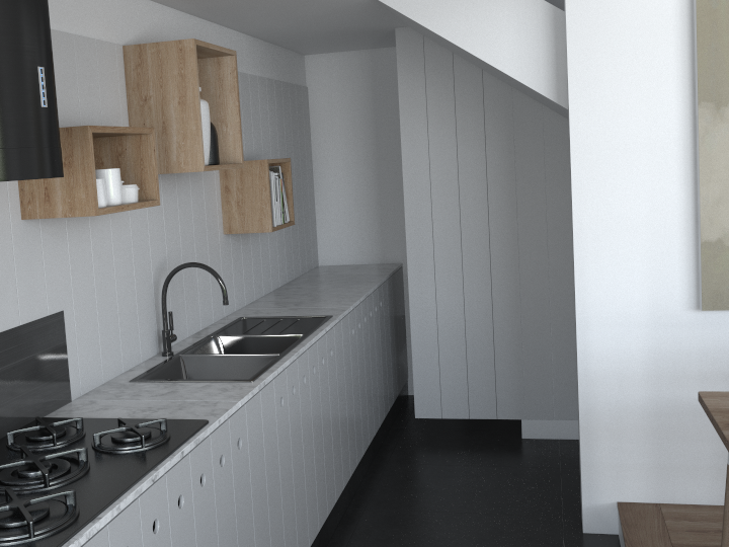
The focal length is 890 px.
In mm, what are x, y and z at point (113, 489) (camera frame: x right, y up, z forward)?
(-574, -496, 2040)

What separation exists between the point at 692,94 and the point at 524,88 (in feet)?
2.72

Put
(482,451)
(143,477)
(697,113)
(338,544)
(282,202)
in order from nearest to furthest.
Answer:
(143,477), (697,113), (338,544), (282,202), (482,451)

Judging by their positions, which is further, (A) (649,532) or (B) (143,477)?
(A) (649,532)

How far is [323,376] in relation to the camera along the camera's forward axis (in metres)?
3.78

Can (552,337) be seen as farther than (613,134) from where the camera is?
Yes

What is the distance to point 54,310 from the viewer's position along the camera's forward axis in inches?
109

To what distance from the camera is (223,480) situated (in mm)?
2597

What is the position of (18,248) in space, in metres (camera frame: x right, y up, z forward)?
(-1.02, 0.07, 2.57)

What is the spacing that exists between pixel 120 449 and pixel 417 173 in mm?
2969

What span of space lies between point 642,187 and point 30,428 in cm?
243

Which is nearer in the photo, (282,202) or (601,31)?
(601,31)

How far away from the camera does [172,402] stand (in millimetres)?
2779

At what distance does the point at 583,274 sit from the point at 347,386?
1230 millimetres

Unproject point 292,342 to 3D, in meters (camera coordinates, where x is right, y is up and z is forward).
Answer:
(-0.30, -0.29, 3.76)

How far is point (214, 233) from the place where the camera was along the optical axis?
4.13 m

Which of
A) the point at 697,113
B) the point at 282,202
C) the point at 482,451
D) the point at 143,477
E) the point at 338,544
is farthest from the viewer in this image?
the point at 482,451

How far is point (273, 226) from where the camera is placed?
169 inches

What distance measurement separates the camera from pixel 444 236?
16.3 ft

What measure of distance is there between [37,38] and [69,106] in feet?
3.13

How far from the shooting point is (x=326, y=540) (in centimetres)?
378

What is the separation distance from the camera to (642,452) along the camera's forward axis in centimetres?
372

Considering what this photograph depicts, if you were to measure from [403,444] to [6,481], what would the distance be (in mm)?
3168
